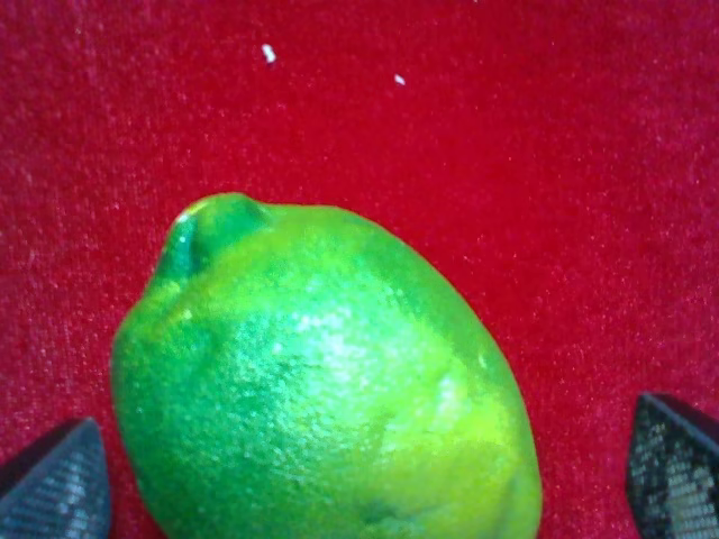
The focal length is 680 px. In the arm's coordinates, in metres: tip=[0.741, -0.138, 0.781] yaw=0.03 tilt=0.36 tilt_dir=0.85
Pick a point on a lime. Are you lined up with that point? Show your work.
Lime: at (321, 377)
Going straight down, the gripper lands at: (376, 440)
Offset right in the picture ≈ -0.014 m
Offset up in the picture ≈ 0.019 m
Picture right, in the arm's axes = (cos(yaw), sin(yaw)) = (cos(0.03), sin(0.03)) = (1.000, 0.030)
Picture up, in the arm's axes = (-sin(yaw), cos(yaw)) = (-0.030, 1.000)
Move = offset right × picture right + offset up × picture up = -0.014 × (1.000, 0.030) + 0.019 × (-0.030, 1.000) = (-0.015, 0.019) m
Target = tip + move = (0.741, -0.138) + (-0.015, 0.019) = (0.726, -0.119) m
Distance to move = √((-0.015)² + 0.019²) = 0.024 m
Lined up (within 0.02 m)? 0.024 ≥ 0.02, so no
